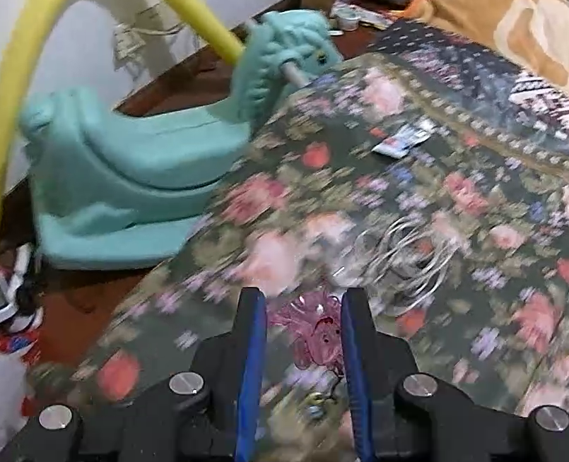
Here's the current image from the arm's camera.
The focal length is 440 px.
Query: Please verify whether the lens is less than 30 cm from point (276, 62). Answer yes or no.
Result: no
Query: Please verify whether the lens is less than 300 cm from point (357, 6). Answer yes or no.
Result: yes
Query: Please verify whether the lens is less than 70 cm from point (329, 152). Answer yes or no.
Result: yes
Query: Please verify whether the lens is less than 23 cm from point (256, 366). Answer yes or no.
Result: yes
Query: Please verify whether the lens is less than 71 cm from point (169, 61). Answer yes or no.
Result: no
